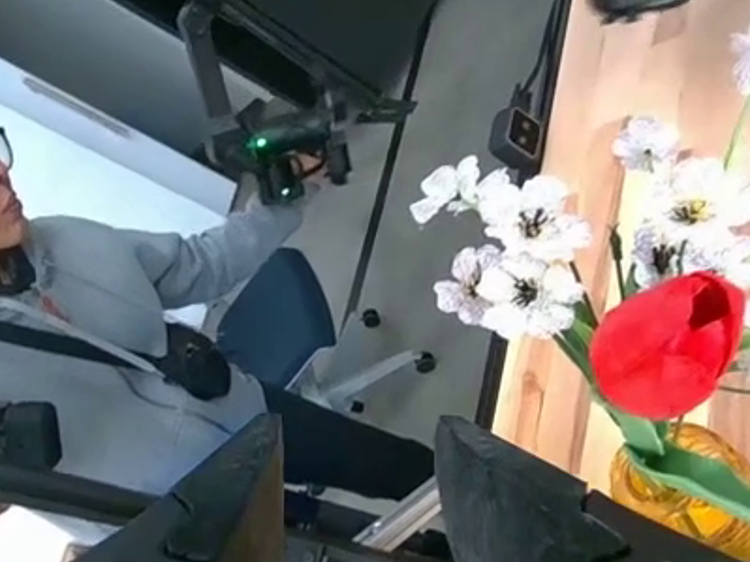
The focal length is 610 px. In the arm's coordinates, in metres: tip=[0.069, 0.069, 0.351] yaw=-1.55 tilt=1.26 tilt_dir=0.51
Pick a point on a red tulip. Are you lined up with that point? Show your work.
Red tulip: pixel (666, 341)
Spot straight below the gripper: right of the picture
Error right in the picture: about 0.029 m (as if seen from straight overhead; perspective puts the point's pixel left of the landing spot)
Error up in the picture: about 0.029 m
Picture right, in the arm's axes = (cos(yaw), sin(yaw)) = (cos(-1.55), sin(-1.55)) = (0.021, -1.000)
Picture up, in the arm's axes = (-sin(yaw), cos(yaw)) = (1.000, 0.021)
Move = error right * picture right + error up * picture up = 0.029 * (0.021, -1.000) + 0.029 * (1.000, 0.021) = (0.030, -0.028) m
Goal = tip + move = (0.069, 0.069) + (0.030, -0.028) = (0.099, 0.041) m
Distance to move = sqrt(0.030^2 + (-0.028)^2) = 0.041 m
Lined up (within 0.02 m)? 0.041 >= 0.02, so no
